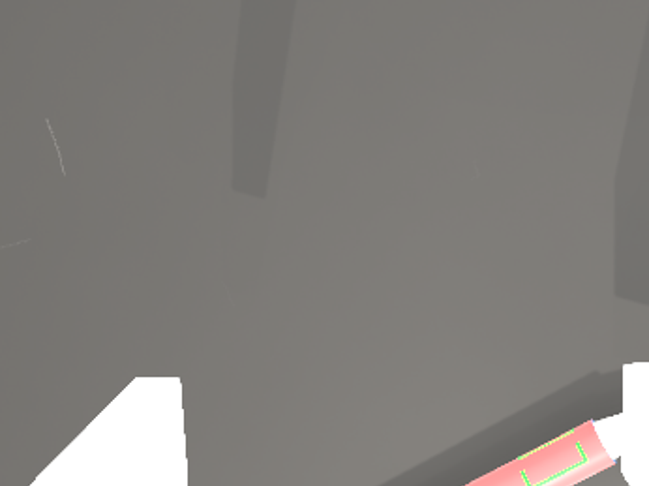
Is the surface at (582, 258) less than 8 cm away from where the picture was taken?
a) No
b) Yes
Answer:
a
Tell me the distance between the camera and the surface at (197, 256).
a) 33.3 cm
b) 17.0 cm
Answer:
b
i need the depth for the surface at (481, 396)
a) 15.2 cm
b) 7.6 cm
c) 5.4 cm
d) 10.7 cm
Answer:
a
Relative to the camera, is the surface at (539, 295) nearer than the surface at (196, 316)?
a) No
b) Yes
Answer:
b
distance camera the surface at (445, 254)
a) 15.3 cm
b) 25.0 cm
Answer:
a
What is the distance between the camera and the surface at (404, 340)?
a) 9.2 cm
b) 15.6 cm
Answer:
b
